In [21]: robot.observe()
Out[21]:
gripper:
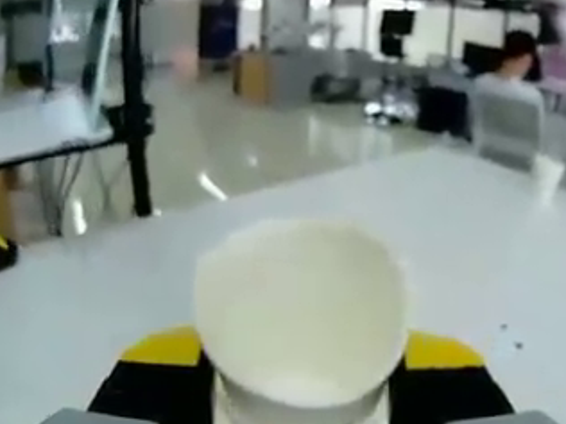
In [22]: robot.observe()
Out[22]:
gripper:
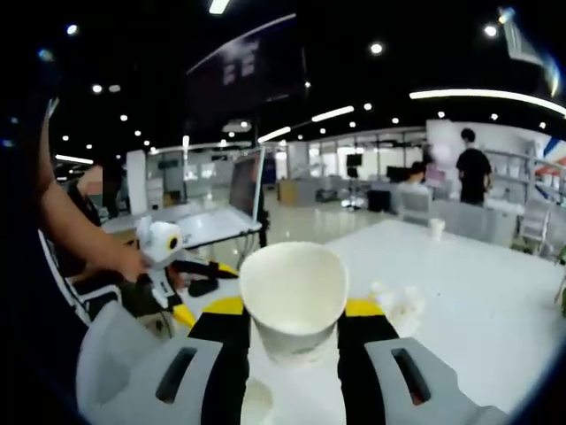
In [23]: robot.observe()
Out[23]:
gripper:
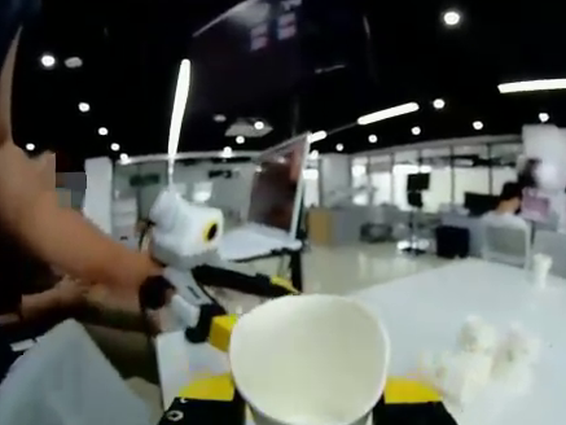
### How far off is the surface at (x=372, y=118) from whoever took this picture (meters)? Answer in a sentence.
The depth at the surface at (x=372, y=118) is 4.71 metres.

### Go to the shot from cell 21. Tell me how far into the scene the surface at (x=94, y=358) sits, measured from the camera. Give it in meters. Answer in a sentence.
From where the picture was taken, the surface at (x=94, y=358) is about 0.32 metres away.

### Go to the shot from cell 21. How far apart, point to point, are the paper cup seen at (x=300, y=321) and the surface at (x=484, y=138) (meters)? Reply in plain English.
Straight-line distance, the paper cup seen at (x=300, y=321) to the surface at (x=484, y=138): 2.20 metres.

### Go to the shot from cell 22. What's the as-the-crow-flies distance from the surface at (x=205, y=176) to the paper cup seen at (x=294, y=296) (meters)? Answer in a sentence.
The distance of the surface at (x=205, y=176) from the paper cup seen at (x=294, y=296) is about 6.54 metres.

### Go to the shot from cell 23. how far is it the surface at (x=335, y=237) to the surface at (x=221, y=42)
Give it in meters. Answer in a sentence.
A straight line from the surface at (x=335, y=237) to the surface at (x=221, y=42) would be 4.96 metres long.

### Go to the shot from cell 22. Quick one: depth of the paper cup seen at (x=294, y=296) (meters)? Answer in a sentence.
Relative to the camera, the paper cup seen at (x=294, y=296) sits at a depth of 0.10 metres.

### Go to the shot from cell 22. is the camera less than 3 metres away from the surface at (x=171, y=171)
No

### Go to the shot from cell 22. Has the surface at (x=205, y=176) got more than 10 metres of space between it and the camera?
No

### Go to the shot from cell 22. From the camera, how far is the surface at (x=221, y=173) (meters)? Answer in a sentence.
The surface at (x=221, y=173) has a depth from the camera of 5.93 metres.

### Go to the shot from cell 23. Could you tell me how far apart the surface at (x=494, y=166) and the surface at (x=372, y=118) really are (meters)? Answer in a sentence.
The straight-line distance between the surface at (x=494, y=166) and the surface at (x=372, y=118) is 2.73 metres.

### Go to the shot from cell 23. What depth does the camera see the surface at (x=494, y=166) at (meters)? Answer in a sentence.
The surface at (x=494, y=166) lies at roughly 4.35 metres from the camera.

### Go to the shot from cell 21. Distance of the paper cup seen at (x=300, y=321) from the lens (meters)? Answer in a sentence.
Relative to the camera, the paper cup seen at (x=300, y=321) sits at a depth of 0.10 metres.

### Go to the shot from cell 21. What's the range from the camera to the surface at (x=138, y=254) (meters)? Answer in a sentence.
The camera is separated from the surface at (x=138, y=254) by 0.49 metres.

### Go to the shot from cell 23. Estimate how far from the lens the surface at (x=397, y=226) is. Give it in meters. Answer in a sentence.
The surface at (x=397, y=226) appears at a camera distance of 5.52 metres.

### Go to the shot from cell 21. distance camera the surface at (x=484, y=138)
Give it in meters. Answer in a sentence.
The depth at the surface at (x=484, y=138) is 1.93 metres.

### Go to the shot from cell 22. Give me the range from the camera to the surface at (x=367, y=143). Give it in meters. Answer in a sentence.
The picture puts the surface at (x=367, y=143) at a depth of 5.23 metres.

